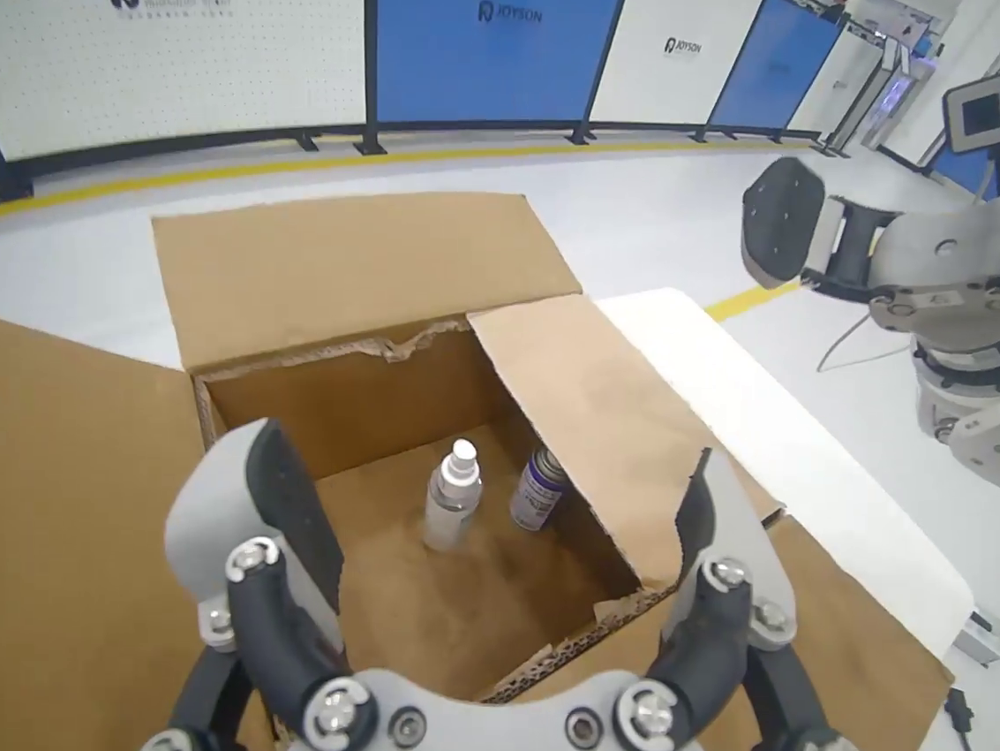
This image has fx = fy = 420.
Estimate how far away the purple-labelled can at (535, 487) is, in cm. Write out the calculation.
Physical size ~ 3.6 cm
Endpoints: (520, 478), (557, 502)
Apparent size = sqrt((557 - 520)**2 + (502 - 478)**2) = 44 px
Distance from the camera = focal length * physical size / apparent size = 420 * 3.6 / 44 = 34.4 cm
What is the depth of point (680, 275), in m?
1.90
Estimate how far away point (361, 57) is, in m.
1.76
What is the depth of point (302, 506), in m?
0.10
